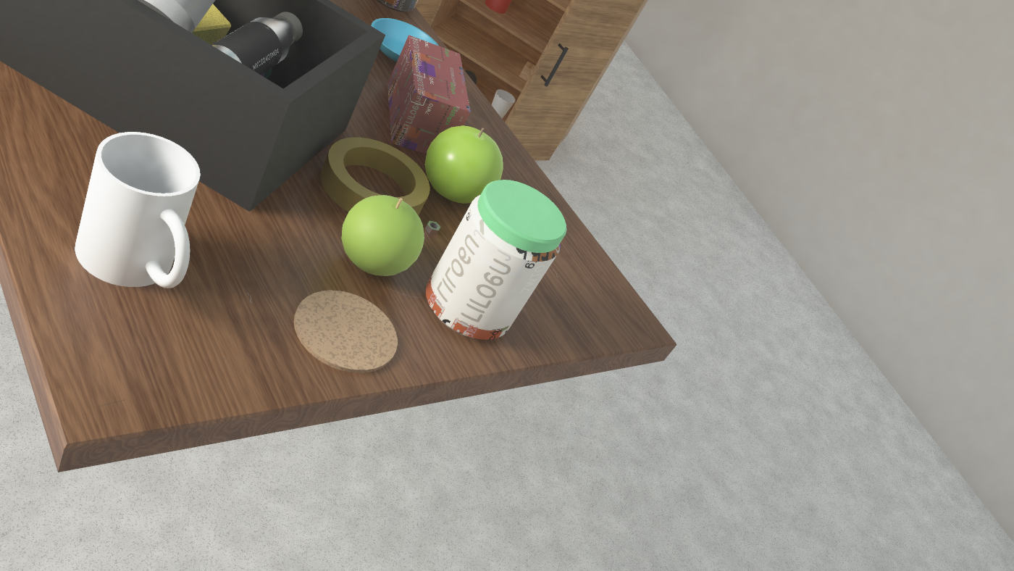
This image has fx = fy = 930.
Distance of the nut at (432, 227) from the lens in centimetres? 92.0 cm.
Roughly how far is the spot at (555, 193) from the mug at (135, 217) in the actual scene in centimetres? 54.4 cm.
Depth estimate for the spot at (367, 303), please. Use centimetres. 80.2 cm.
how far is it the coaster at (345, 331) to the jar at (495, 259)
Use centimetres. 13.8 cm.
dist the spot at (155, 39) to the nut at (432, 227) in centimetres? 30.4 cm.
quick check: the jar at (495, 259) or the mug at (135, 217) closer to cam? The mug.
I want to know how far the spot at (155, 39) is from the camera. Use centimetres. 76.2 cm.
